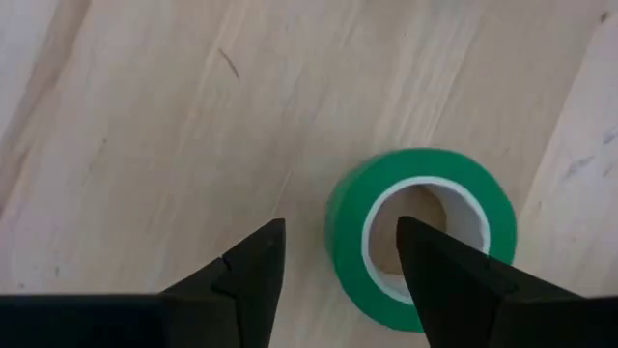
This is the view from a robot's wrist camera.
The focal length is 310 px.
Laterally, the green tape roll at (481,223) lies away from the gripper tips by 1.9 in to the right.
